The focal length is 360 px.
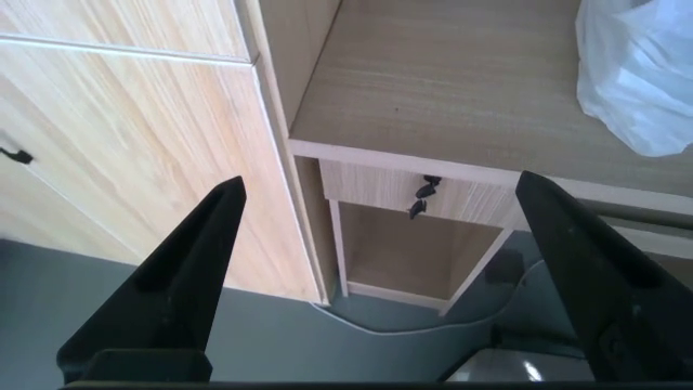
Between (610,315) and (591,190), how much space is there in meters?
0.36

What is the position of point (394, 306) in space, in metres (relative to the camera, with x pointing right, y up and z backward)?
(0.139, -0.301, -1.021)

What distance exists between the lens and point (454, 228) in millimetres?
1006

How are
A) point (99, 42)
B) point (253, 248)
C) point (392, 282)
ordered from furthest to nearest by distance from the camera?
point (392, 282), point (253, 248), point (99, 42)

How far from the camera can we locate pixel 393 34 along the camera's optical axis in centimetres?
49.8

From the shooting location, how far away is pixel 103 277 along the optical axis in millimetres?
1127

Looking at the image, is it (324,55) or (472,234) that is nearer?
(324,55)

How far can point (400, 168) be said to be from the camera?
1.359 ft

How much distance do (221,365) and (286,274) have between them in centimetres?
39.3

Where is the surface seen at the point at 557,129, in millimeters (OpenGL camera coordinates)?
(248, 84, -415)

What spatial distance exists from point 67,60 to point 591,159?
1.813ft

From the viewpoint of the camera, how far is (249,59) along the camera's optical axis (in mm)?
307

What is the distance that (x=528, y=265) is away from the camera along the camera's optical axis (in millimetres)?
1069

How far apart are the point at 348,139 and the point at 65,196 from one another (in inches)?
21.14

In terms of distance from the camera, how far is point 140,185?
53.3 centimetres

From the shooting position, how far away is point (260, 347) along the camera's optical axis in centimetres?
97.8

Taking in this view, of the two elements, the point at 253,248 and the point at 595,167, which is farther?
the point at 253,248

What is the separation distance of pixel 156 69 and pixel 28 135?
0.28 m

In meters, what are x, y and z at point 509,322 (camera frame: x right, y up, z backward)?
(0.456, -0.338, -0.989)

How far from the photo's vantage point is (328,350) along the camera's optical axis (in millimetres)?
969

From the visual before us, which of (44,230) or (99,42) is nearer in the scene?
(99,42)

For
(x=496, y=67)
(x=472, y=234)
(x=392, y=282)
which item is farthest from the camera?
(x=392, y=282)

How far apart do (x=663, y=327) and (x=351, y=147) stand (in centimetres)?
34.7
